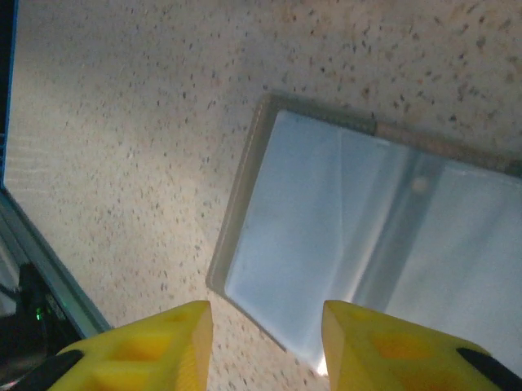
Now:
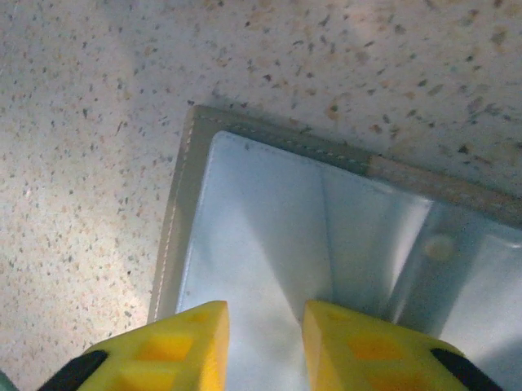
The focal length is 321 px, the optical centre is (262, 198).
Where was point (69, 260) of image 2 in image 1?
[156, 207]
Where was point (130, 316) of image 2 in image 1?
[199, 249]
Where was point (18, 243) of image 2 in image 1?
[117, 195]
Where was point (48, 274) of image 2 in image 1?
[138, 218]
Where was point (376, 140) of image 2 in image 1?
[394, 113]
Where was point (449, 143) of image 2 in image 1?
[444, 114]
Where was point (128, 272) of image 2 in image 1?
[202, 214]
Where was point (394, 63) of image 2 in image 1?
[410, 59]
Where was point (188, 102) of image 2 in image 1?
[263, 86]
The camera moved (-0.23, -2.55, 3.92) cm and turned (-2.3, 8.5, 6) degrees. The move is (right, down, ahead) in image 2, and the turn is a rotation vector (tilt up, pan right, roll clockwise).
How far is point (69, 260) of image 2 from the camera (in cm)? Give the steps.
In image 1: (156, 207)
Lens distortion: small
Without the rotation = (156, 207) rotated by (2.3, -8.5, -6) degrees = (101, 209)
Disparity in y = 209 − 260 = -51 px
Pixels from centre = 209 − 198 = 11 px
Depth = (focal length × move down − pixels from centre × move ahead) ÷ disparity = (321 × (-2.55) − 11 × 3.92) ÷ (-51) = (-818.55 − 43.12) ÷ (-51) = -861.67 ÷ (-51) = 16.9 cm
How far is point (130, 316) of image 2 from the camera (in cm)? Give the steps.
In image 1: (199, 249)
Lens distortion: small
Without the rotation = (199, 249) rotated by (2.3, -8.5, -6) degrees = (154, 247)
Disparity in y = 247 − 316 = -69 px
Pixels from centre = 247 − 198 = 49 px
Depth = (focal length × move down − pixels from centre × move ahead) ÷ disparity = (321 × (-2.55) − 49 × 3.92) ÷ (-69) = (-818.55 − 192.08) ÷ (-69) = -1010.63 ÷ (-69) = 14.6 cm
